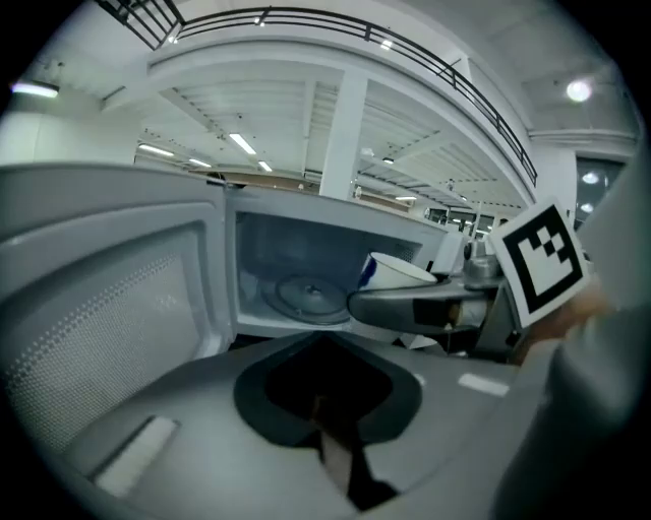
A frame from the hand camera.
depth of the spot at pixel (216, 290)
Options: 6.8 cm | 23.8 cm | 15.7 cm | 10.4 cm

15.7 cm

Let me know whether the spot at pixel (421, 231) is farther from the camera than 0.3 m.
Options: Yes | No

No

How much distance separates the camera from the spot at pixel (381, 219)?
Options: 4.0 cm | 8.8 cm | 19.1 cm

19.1 cm

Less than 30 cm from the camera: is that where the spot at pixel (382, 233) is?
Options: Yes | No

Yes

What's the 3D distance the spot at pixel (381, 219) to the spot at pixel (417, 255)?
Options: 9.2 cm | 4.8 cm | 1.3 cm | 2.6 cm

9.2 cm

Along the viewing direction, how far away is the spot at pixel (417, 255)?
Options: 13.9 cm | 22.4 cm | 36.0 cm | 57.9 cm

22.4 cm

